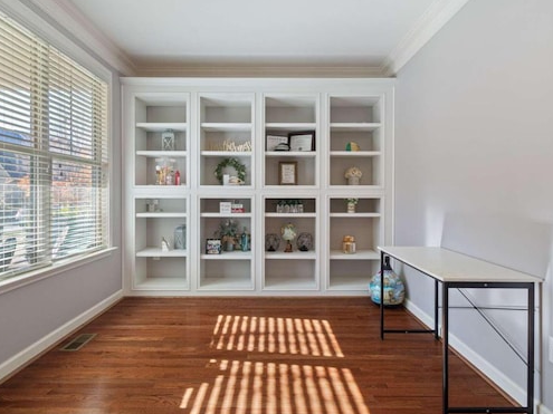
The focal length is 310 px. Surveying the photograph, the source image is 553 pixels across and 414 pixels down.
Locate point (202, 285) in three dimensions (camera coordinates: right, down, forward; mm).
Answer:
(-832, 873, 3471)

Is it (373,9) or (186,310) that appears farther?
(186,310)

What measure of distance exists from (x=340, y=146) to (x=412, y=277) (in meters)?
1.66

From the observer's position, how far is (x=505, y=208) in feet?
5.79

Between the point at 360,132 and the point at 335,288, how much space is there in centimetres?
186

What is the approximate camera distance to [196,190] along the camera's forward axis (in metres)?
3.35

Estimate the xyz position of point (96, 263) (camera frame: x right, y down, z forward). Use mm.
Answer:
(-1689, 530, 2872)

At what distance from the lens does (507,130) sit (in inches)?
68.2

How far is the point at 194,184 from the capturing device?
11.0 feet

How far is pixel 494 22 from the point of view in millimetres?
1818

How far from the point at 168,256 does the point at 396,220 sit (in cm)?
255

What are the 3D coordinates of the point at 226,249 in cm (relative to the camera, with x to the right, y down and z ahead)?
(-60, 49, 364)

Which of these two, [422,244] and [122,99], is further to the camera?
[122,99]

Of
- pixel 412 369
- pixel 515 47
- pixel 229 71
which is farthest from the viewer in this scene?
pixel 229 71

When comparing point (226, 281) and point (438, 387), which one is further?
point (226, 281)

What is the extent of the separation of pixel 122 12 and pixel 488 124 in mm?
2842

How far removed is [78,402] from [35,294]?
2.80 feet

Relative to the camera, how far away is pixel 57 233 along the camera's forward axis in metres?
2.38

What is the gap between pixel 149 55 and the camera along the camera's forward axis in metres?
3.23

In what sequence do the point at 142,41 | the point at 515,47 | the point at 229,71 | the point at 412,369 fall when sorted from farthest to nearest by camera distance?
the point at 229,71
the point at 142,41
the point at 412,369
the point at 515,47

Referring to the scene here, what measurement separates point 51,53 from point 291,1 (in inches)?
73.0

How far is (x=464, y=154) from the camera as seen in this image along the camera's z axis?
2.12m

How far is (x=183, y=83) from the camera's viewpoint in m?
3.26
